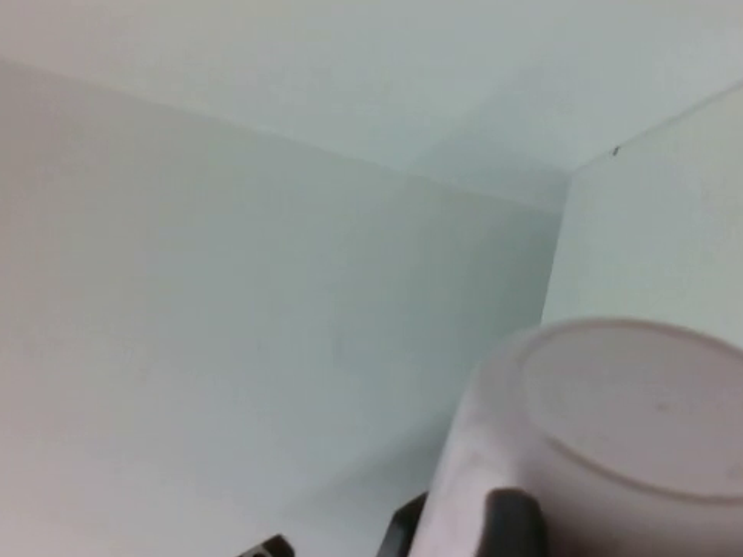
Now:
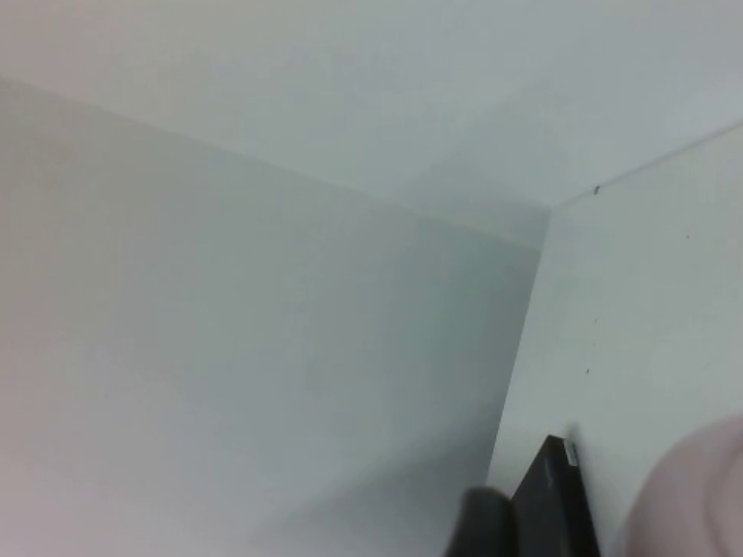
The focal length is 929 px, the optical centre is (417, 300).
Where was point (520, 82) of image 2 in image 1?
[531, 45]
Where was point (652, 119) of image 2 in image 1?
[667, 76]
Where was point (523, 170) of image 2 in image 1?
[540, 134]
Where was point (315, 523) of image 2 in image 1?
[349, 493]
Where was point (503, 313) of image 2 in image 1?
[527, 279]
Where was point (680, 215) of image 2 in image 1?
[698, 172]
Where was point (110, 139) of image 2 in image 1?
[131, 122]
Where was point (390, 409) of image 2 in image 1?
[418, 379]
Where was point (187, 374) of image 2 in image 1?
[217, 351]
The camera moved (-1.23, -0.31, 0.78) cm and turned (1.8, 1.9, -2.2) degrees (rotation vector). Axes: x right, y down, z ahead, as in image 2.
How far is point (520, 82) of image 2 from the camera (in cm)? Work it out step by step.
In image 1: (531, 45)
Lens distortion: small
Corrected for the turn = (531, 45) rotated by (-1.8, -1.9, 2.2) degrees = (508, 81)
Disparity in x = 508 - 520 = -12 px
Pixels from centre = 508 - 417 = 91 px
Depth = (focal length × move right - pixels from centre × move ahead) / disparity = (929 × (-1.23) - 91 × 0.78) / (-12) = (-1142.67 - 70.98) / (-12) = -1213.65 / (-12) = 101.1 cm
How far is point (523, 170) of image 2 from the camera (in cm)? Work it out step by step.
In image 1: (540, 134)
Lens distortion: small
Corrected for the turn = (540, 134) rotated by (-1.8, -1.9, 2.2) degrees = (514, 169)
Disparity in x = 514 - 523 = -9 px, too small to triangulate
Estimated depth ≈ 128.7 cm
